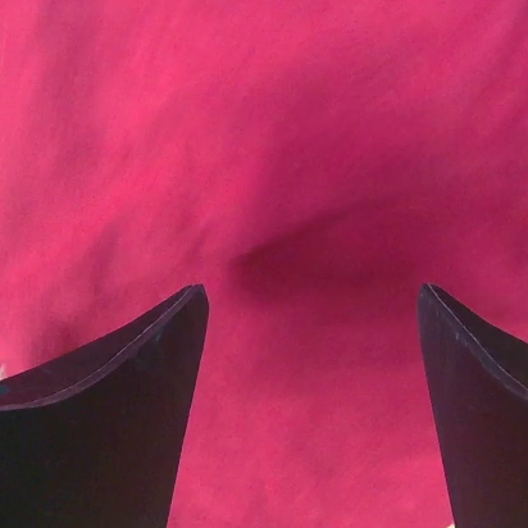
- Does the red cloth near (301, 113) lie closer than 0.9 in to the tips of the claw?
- Nope.
